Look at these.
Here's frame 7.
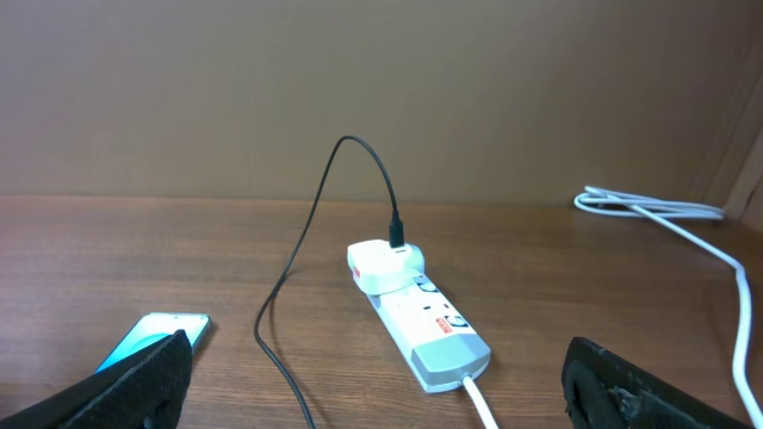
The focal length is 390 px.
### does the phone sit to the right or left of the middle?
Left.

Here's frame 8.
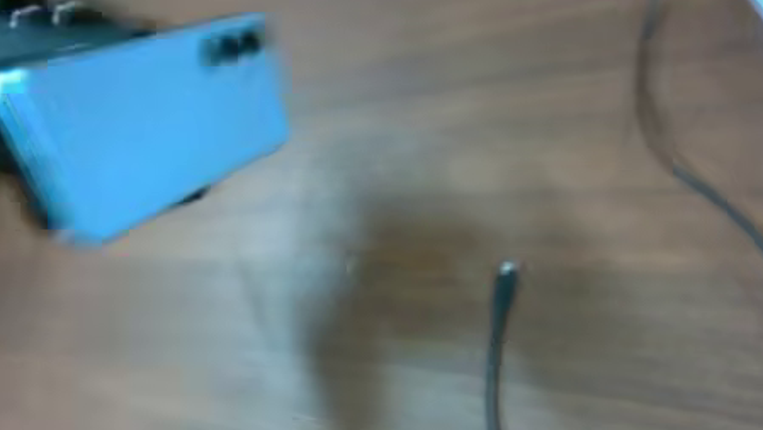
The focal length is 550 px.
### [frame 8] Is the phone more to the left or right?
Left.

